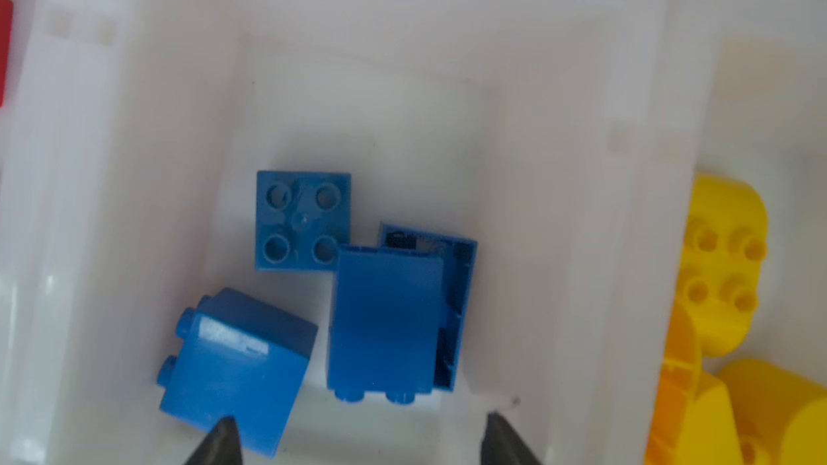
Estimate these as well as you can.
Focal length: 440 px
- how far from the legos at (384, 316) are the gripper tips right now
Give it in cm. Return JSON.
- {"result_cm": 4.7}
